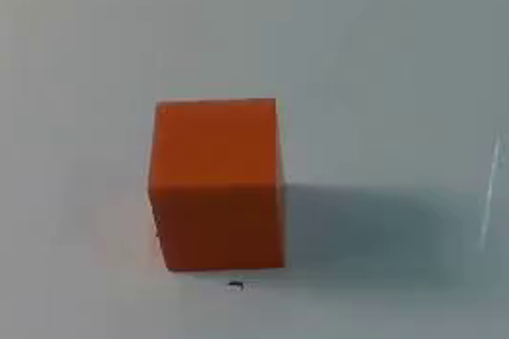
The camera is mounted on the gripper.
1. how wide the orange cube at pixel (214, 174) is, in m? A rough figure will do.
0.05
